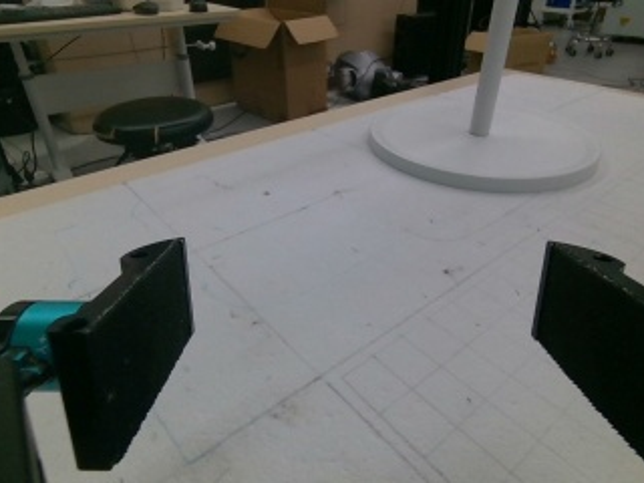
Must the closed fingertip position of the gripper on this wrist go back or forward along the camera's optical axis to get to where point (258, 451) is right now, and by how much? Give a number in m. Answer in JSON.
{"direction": "forward", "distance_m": 0.052}

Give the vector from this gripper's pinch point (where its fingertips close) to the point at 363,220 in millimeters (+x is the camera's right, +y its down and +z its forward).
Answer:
(20, -22, 194)

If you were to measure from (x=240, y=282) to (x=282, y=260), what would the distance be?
0.102 feet

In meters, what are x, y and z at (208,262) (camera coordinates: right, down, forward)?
(-0.070, 0.013, 0.267)

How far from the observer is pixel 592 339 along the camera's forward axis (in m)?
0.083

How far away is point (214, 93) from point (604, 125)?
7.873 feet

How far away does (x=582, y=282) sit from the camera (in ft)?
0.284

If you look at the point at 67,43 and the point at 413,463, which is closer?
the point at 413,463

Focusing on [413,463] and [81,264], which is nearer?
[413,463]

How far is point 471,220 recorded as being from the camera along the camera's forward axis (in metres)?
0.306

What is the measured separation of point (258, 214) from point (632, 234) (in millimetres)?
255

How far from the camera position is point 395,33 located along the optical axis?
303.8 centimetres

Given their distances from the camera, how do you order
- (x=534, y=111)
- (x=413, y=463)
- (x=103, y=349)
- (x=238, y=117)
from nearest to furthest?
(x=103, y=349)
(x=413, y=463)
(x=534, y=111)
(x=238, y=117)

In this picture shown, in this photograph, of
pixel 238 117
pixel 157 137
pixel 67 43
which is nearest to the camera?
pixel 157 137

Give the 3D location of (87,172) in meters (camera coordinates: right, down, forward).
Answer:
(-0.996, -0.295, 1.843)

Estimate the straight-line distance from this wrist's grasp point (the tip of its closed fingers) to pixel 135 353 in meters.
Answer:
0.057

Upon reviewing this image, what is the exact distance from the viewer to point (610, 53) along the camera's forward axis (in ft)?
12.665

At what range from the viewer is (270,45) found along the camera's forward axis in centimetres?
214.8

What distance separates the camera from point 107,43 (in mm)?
1974

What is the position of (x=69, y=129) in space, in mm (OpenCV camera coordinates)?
(-1287, -569, 2207)

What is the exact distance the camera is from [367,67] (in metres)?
2.435

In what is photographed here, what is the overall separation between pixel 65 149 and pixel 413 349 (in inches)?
89.96

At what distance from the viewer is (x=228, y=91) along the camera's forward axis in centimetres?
260.1

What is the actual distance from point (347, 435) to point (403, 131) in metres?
0.320

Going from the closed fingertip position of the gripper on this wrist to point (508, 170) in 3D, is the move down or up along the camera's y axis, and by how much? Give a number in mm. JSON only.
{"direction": "up", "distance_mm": 65}

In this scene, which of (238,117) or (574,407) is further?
(238,117)

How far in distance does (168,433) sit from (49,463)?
0.043 meters
